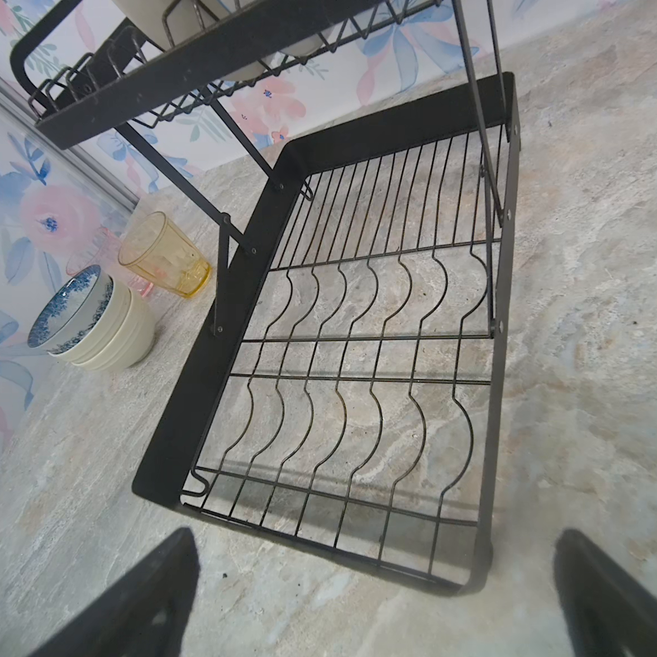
1. Quick check: how far is the blue-patterned bowl at column 68, row 308 from the amber tumbler at column 165, row 256? Answer in a sentence.
The amber tumbler lies at a distance from the blue-patterned bowl of about 13.1 centimeters.
2. 9.4 centimeters of clearance, enough for the amber tumbler?
yes
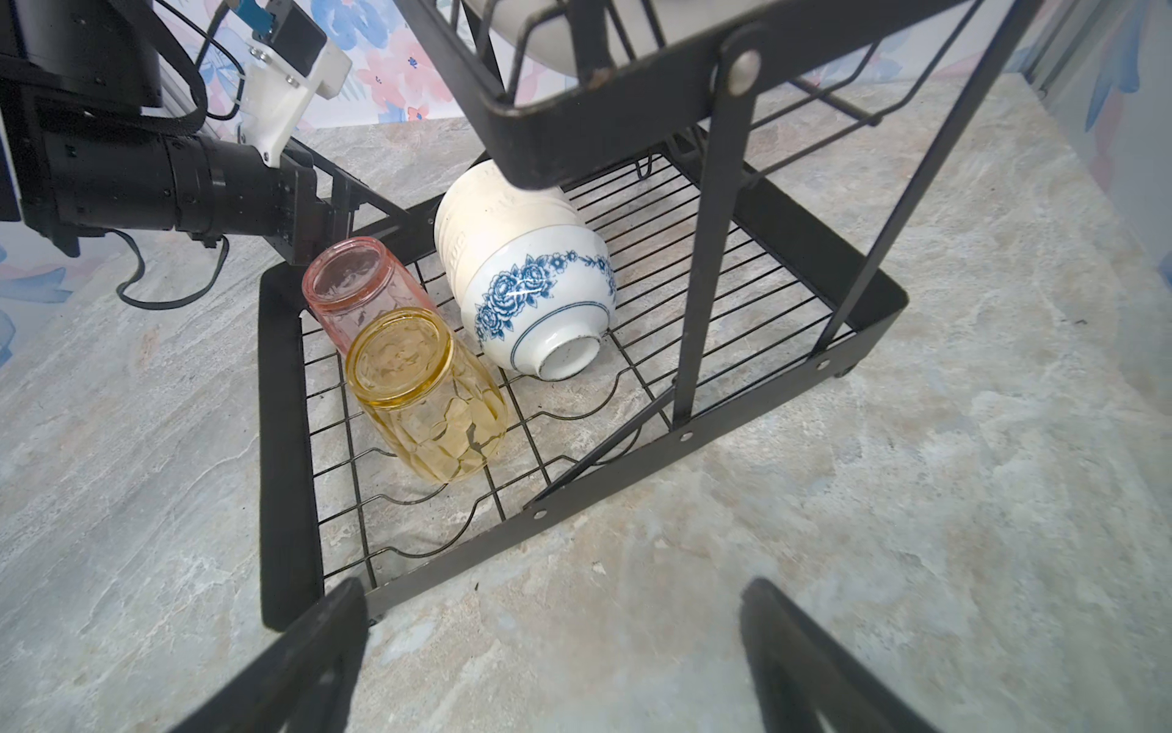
3. Quick check: how far is the pink tumbler at column 354, row 280 from the white bowl at column 539, row 298? Answer in a sentence.
The white bowl at column 539, row 298 lies at a distance from the pink tumbler at column 354, row 280 of about 12.4 centimeters.
4. 20 centimeters of clearance, enough for the white bowl at column 539, row 298?
yes
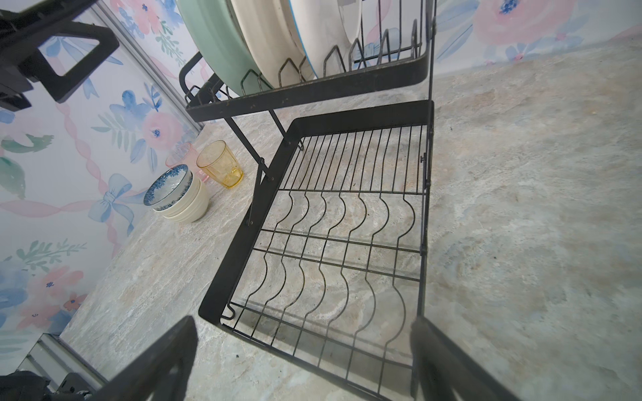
5. Quick check: how far is the blue-patterned bowl at column 168, row 185 from the amber tumbler at column 220, row 162? Answer in a sentence.
The amber tumbler lies at a distance from the blue-patterned bowl of about 12.8 centimeters.
